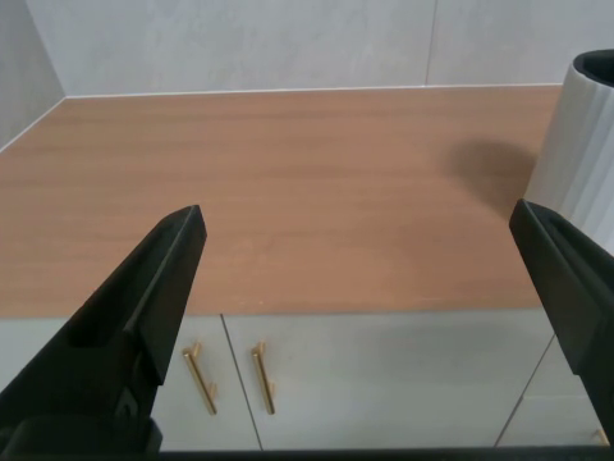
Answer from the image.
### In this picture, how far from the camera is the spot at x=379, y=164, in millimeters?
Maybe 650 millimeters.

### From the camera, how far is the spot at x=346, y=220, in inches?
I'd say 21.3 inches.

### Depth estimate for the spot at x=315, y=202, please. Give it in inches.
It's roughly 22.7 inches from the lens.

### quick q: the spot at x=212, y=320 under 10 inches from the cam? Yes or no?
No

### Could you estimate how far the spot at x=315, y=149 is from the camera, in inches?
Around 27.5 inches.

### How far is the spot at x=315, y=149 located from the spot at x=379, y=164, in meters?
Best guess: 0.115 meters.

